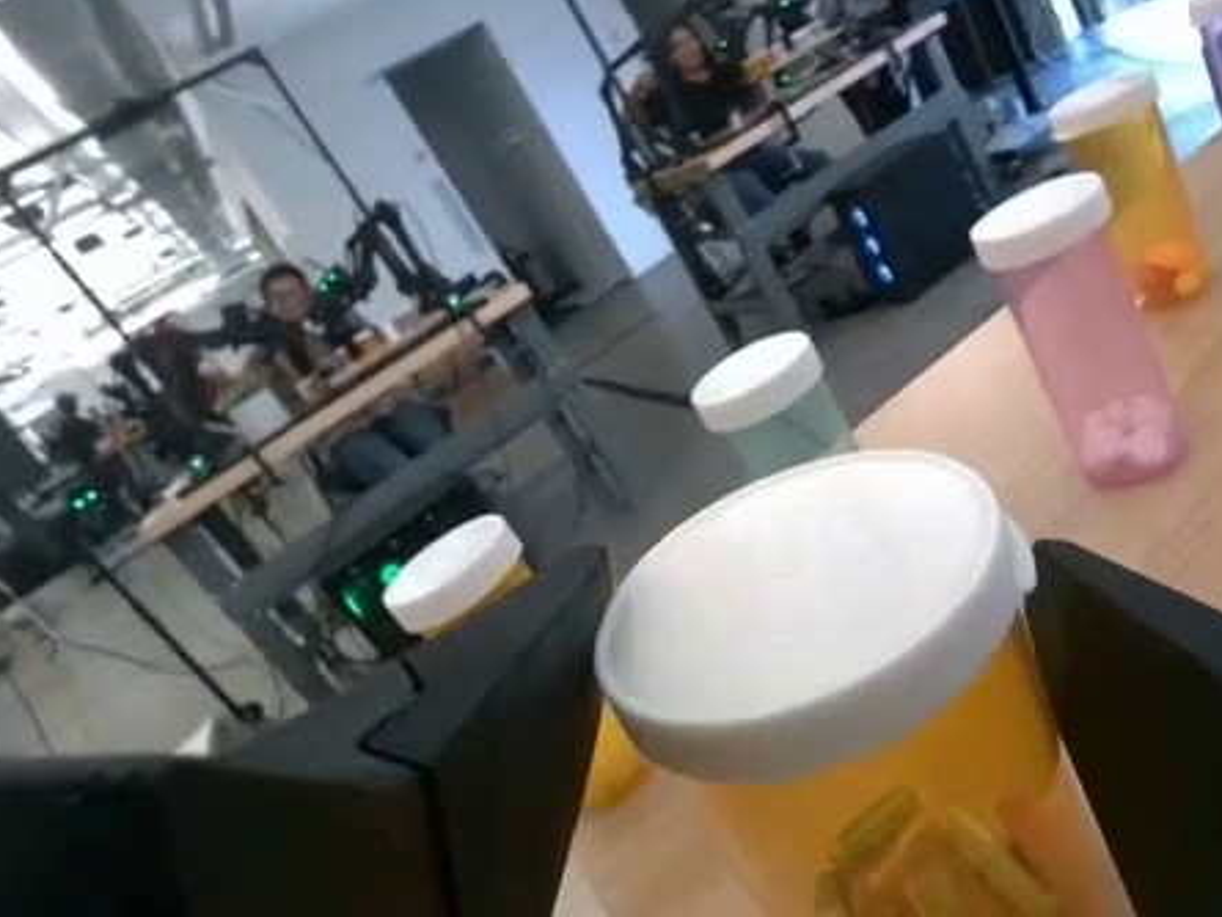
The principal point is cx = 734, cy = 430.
- Find the pink bottle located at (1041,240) in the camera frame (x right, y down, z forward) and report its coordinates in inches.
= (2.4, -1.5, 6.9)
